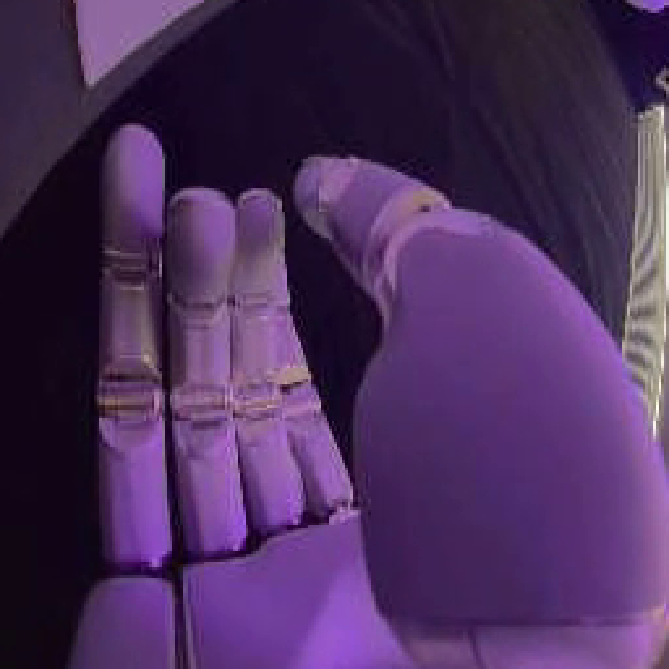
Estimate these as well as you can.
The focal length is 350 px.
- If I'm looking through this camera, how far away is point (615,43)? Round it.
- 177 centimeters.
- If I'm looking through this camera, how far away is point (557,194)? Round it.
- 112 centimeters.
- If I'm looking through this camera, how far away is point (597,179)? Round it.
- 136 centimeters.
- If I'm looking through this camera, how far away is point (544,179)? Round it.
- 108 centimeters.
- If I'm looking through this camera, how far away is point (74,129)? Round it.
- 20 centimeters.
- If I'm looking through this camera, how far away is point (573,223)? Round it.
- 118 centimeters.
